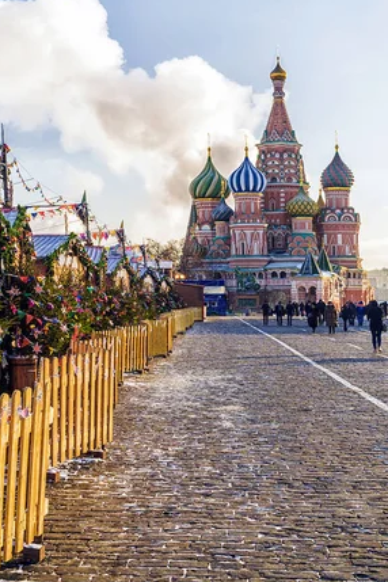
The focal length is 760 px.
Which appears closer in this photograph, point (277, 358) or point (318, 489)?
point (318, 489)

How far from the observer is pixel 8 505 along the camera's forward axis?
17.3ft

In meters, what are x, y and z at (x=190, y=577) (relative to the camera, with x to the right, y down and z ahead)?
(-0.02, 1.88, 5.07)

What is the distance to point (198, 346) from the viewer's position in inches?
1087

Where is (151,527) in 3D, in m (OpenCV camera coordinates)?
(-0.34, 1.89, 6.15)

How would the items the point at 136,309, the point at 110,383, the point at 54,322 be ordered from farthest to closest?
the point at 136,309
the point at 54,322
the point at 110,383

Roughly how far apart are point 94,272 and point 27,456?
56.7ft

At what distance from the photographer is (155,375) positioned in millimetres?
17515

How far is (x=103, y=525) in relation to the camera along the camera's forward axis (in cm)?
621

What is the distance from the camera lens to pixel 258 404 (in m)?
12.5

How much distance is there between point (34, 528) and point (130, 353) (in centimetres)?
1138

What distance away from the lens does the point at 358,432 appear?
32.6 ft

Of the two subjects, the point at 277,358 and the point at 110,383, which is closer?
the point at 110,383

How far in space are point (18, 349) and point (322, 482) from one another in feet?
21.5

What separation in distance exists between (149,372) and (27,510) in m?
12.5

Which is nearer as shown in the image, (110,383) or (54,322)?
(110,383)

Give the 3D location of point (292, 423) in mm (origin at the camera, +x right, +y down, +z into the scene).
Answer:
(1378, 1860, 10650)

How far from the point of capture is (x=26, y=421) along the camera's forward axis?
5.68 meters

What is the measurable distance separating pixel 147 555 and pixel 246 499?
154 cm

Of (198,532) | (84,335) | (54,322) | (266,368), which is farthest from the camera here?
(266,368)

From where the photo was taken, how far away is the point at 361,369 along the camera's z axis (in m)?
18.3

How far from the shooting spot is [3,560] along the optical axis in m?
5.33

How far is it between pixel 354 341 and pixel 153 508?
2448 cm
